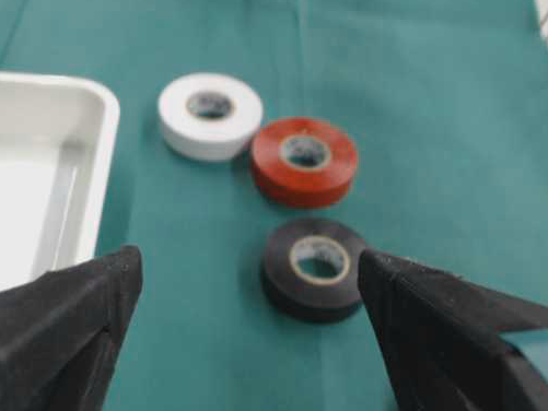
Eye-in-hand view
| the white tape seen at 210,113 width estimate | 0.074 m |
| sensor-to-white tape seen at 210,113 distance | 0.529 m |
